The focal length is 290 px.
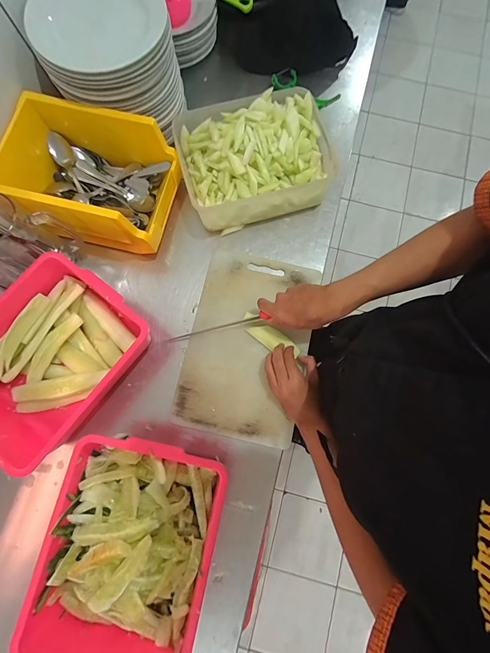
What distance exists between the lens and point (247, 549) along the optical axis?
52.8 cm

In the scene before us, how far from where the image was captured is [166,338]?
23.27 inches

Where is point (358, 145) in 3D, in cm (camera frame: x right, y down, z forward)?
(65.7, -104.6, 166.0)

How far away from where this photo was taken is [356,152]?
1.663 m

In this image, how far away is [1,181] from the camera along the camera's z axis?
52.0 centimetres

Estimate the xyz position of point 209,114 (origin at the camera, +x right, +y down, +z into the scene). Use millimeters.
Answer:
(-69, -425, 587)

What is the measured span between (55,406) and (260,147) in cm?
62.1

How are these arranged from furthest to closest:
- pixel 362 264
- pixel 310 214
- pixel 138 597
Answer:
pixel 362 264 → pixel 310 214 → pixel 138 597

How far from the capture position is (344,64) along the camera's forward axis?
71.6 centimetres

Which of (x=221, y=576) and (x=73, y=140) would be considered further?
(x=73, y=140)

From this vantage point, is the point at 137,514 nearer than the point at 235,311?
Yes

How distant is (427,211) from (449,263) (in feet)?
5.178

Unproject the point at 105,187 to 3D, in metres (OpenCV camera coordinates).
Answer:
(-0.280, -0.282, 0.605)

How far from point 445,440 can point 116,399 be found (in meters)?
0.525

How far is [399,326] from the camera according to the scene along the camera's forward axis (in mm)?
330

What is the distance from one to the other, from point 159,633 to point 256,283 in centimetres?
59.5

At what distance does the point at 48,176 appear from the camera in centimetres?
60.6

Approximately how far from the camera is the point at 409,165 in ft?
5.512

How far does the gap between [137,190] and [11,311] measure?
0.328m

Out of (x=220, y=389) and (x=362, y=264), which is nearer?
(x=220, y=389)

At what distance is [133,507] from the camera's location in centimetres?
44.4

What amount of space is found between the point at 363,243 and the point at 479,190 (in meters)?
1.333

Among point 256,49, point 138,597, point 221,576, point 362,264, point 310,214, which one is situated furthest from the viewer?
point 362,264
